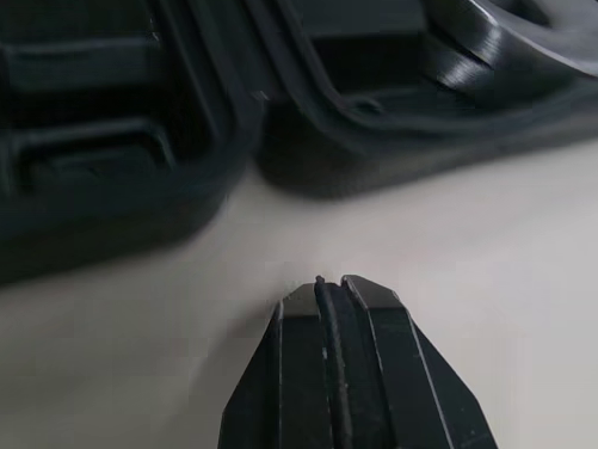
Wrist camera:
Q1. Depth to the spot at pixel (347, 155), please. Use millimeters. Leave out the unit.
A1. 96

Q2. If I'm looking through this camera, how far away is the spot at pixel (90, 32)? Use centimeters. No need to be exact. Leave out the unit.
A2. 9

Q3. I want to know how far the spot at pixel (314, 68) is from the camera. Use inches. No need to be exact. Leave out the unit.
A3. 4

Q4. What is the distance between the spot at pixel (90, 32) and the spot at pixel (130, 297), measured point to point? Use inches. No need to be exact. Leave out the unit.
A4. 2

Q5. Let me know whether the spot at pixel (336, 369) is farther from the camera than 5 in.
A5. No.

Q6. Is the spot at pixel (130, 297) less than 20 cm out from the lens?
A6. Yes.

